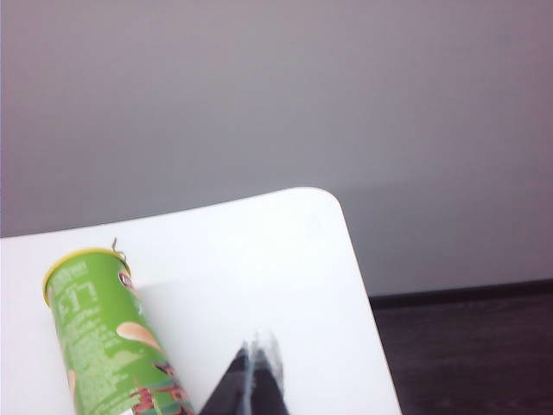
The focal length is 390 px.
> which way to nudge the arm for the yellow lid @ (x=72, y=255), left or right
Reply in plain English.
For alignment with the yellow lid @ (x=72, y=255), the direction of travel is left.
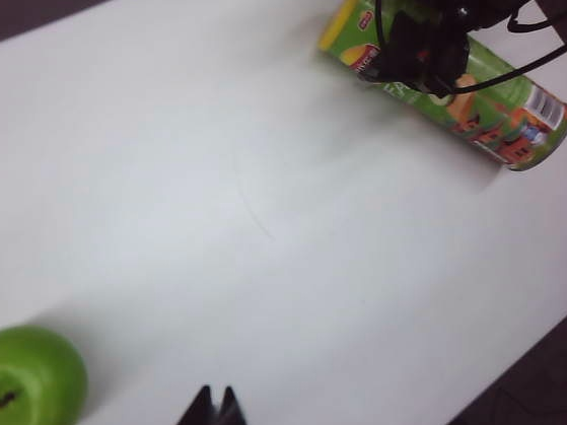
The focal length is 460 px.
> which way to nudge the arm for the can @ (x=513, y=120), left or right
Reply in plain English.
For alignment with the can @ (x=513, y=120), the direction of travel is right.
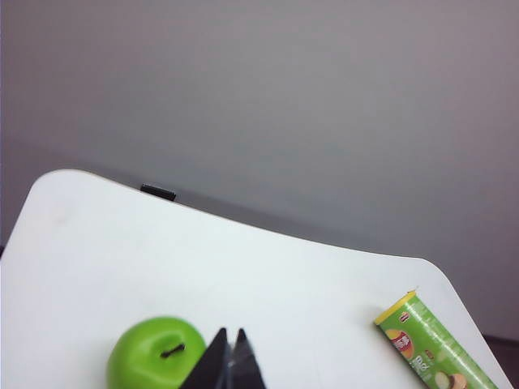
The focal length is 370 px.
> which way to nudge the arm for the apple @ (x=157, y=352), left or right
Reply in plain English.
For alignment with the apple @ (x=157, y=352), the direction of travel is left.
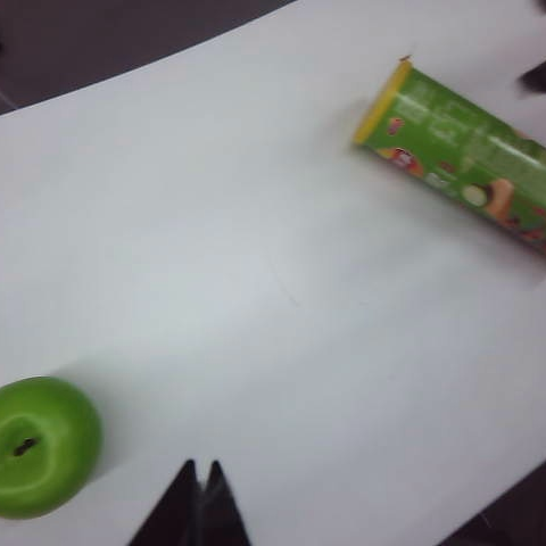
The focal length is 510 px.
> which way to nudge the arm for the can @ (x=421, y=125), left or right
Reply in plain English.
For alignment with the can @ (x=421, y=125), the direction of travel is right.
